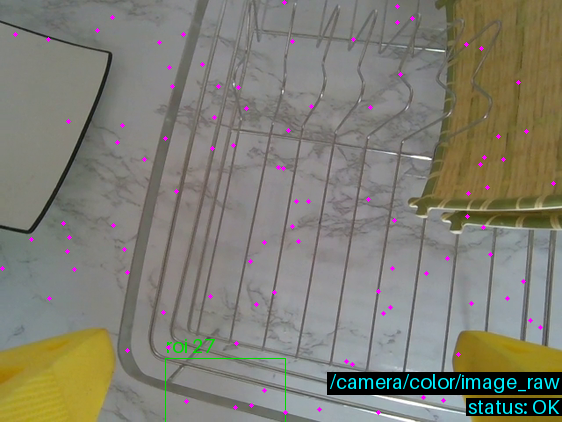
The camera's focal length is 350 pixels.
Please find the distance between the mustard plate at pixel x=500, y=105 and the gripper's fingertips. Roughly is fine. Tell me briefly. Looks like 10 inches.
